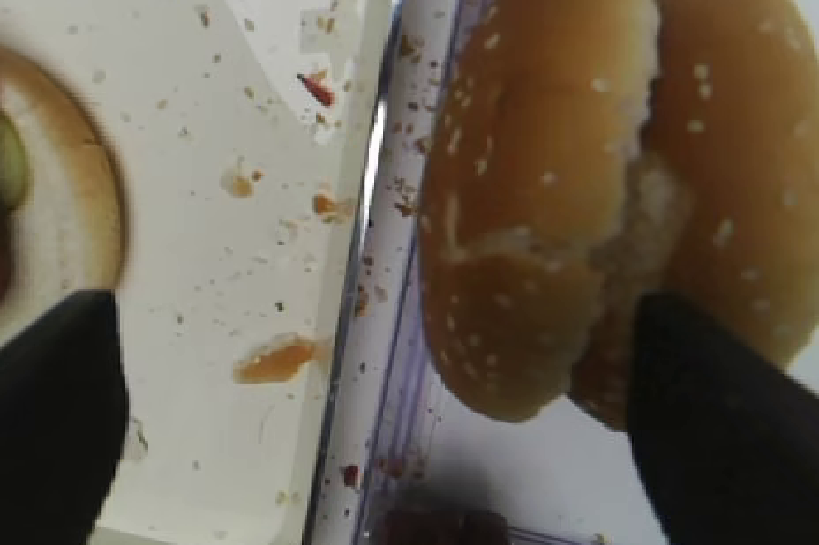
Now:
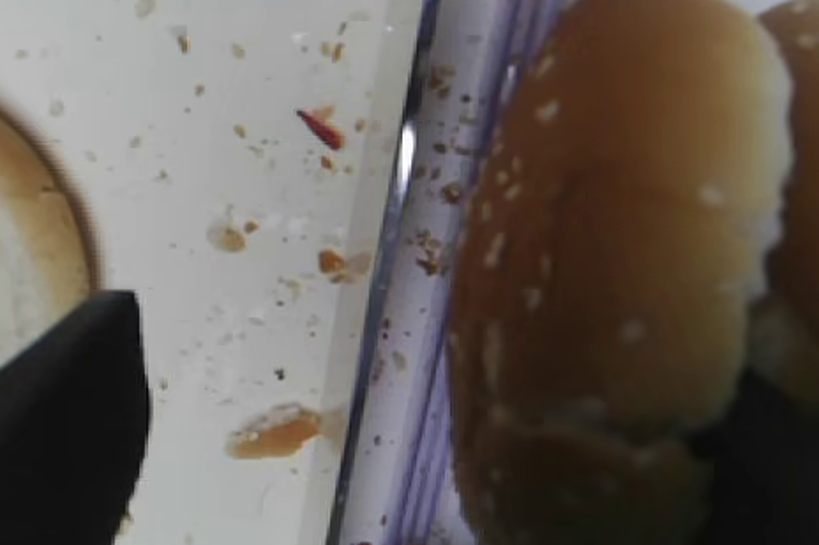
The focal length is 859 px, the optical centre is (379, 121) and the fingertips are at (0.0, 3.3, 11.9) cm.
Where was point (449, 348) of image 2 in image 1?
[421, 245]
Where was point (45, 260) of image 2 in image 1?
[86, 198]
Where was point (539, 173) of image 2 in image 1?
[485, 83]
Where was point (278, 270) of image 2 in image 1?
[279, 213]
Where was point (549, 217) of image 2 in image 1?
[492, 111]
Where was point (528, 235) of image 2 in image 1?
[478, 125]
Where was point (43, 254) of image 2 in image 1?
[84, 194]
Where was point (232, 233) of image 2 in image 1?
[241, 181]
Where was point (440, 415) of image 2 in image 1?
[415, 341]
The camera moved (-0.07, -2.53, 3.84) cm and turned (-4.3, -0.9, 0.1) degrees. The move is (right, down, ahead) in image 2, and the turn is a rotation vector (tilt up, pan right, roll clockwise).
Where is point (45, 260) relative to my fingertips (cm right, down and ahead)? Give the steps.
Same point in image 1: (86, 198)
Lens distortion: small
With the camera's turn undone = (86, 198) rotated by (4.3, 0.9, -0.1) degrees = (102, 134)
Disparity in y = 134 - 260 = -126 px
Pixels from centre = 134 - 121 = 13 px
Depth = (focal length * move down - pixels from centre * move ahead) / disparity = (859 * (-2.53) - 13 * 3.84) / (-126) = (-2173.27 - 49.92) / (-126) = -2223.19 / (-126) = 17.6 cm
Right of the camera = (x - centre x) * depth / focal length = (45 - 379) * 17.6 / 859 = -6.8 cm
Down from the camera = (y - centre y) * depth / focal length = (260 - 121) * 17.6 / 859 = 2.8 cm
Offset = (right, down, depth) - fingertips = (-6.8, 2.8, 17.6) - (0.0, 3.3, 11.9) = (-6.8, -0.5, 5.7) cm
If I closed now, would that point be between the fingertips? no
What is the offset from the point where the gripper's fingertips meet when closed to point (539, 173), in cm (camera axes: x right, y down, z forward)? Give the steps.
Same point in image 1: (485, 83)
Lens distortion: small
With the camera's turn undone = (485, 83) rotated by (4.3, 0.9, -0.1) degrees = (499, 18)
Disparity in y = 18 - 173 = -155 px
Pixels from centre = 18 - 121 = -103 px
Depth = (focal length * move down - pixels from centre * move ahead) / disparity = (859 * (-2.53) - (-103) * 3.84) / (-155) = (-2173.27 - (-395.52)) / (-155) = -1777.75 / (-155) = 11.5 cm
Right of the camera = (x - centre x) * depth / focal length = (539 - 379) * 11.5 / 859 = 2.1 cm
Down from the camera = (y - centre y) * depth / focal length = (173 - 121) * 11.5 / 859 = 0.7 cm
Offset = (right, down, depth) - fingertips = (2.1, 0.7, 11.5) - (0.0, 3.3, 11.9) = (2.1, -2.6, -0.4) cm
If I closed now, would that point be between the fingertips? no
